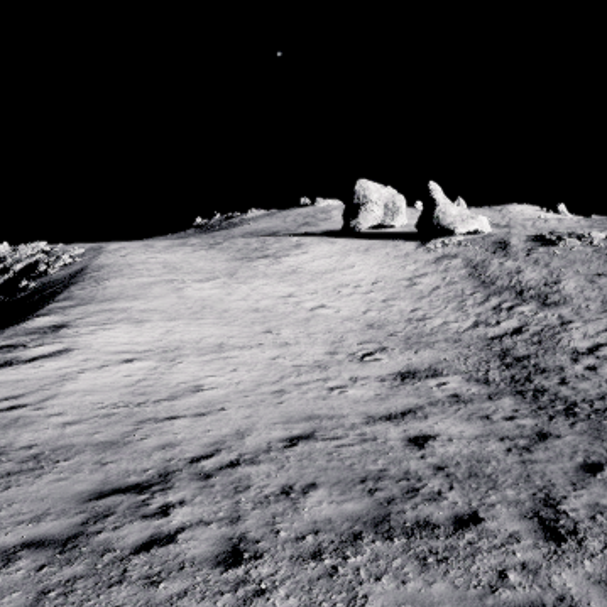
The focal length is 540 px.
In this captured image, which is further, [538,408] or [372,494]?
[538,408]

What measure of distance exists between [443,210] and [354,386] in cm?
3963

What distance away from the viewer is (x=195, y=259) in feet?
150

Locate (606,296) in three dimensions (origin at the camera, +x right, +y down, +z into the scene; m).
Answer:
(18.24, -0.49, 33.68)

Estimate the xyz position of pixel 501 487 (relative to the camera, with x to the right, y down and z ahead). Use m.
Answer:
(3.14, 2.92, 9.06)

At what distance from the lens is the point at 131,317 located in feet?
87.3

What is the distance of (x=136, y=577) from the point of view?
603 cm

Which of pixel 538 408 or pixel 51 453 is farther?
pixel 538 408

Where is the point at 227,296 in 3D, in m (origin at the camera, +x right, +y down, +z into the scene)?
(-4.90, -0.48, 34.19)

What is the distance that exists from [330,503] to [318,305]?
2614cm

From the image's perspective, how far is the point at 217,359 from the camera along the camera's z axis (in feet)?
66.9

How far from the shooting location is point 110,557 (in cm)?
645

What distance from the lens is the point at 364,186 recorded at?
65005 mm

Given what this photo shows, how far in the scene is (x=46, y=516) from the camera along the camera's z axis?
7522 mm

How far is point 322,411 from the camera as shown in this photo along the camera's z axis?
45.9 ft

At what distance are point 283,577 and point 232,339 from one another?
731 inches

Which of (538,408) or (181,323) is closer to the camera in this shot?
(538,408)

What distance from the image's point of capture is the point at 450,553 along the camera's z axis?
6.72 meters

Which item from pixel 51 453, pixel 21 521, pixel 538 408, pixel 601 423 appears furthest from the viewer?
pixel 538 408

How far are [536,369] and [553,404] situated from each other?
5857mm

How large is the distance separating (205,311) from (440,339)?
41.1 feet

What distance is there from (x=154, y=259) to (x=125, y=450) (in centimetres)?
3577

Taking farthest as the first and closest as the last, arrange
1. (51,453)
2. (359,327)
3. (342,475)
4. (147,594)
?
1. (359,327)
2. (51,453)
3. (342,475)
4. (147,594)
